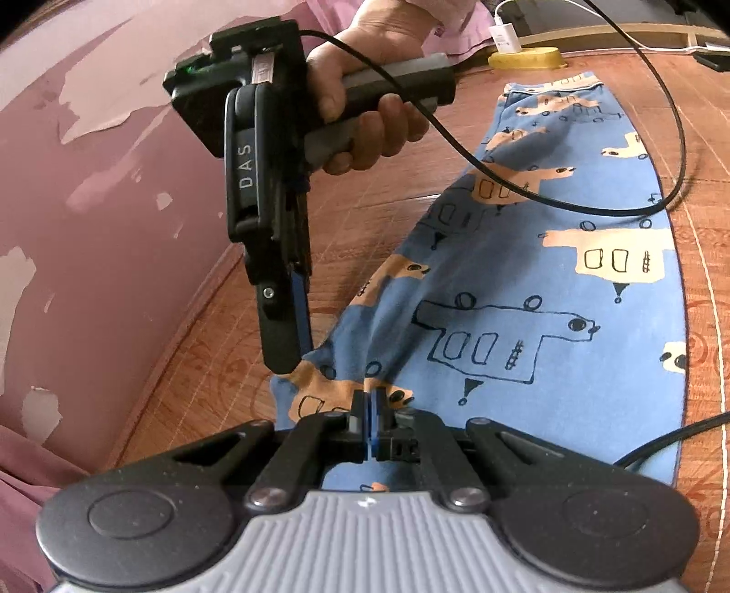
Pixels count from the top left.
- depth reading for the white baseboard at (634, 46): White baseboard not found.
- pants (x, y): (547, 319)
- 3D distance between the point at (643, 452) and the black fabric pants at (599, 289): Not found.
